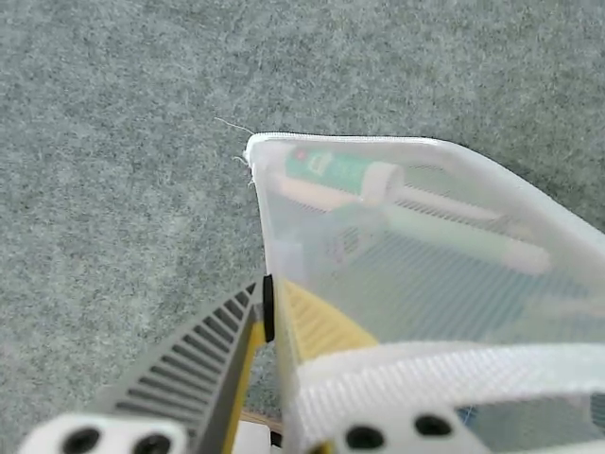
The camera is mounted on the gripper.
Q: From the camera's viewpoint, is the green-and-white stick at [345, 175] closer in than pixel [82, 255]?
A: Yes.
Q: camera to pixel [210, 63] distance pls
Give it in mm. No need to be exact.
A: 245
Q: How far apart are pixel [82, 255] and pixel [415, 82] in real space, point to point? Give it in mm. No need to be exact.
A: 220
Q: Report the depth value at pixel [193, 49]. Give it in mm. No need to be exact.
A: 243
Q: Give me the range from the camera to pixel [396, 39]. Give it in mm. No need to be exact.
A: 256
Q: dist the green-and-white stick at [345, 175] to pixel [102, 50]? Give it in mm. No need to be exact.
A: 153
Q: Report the depth value at pixel [102, 50]. Give it in mm. No need to be exact.
A: 238
